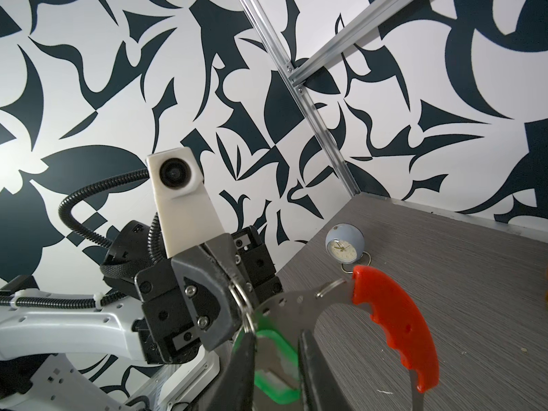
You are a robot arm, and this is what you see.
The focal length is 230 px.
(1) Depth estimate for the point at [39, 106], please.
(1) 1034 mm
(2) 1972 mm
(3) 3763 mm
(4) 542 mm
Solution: 4
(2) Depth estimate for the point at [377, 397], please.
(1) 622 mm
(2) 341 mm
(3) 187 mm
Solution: 2
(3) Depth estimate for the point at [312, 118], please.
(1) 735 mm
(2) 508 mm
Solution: 1
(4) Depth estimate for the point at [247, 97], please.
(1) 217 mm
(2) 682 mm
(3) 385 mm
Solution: 2
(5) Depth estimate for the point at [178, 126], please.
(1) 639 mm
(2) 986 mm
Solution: 1
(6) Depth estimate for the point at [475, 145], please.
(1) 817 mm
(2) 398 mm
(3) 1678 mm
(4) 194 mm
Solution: 2
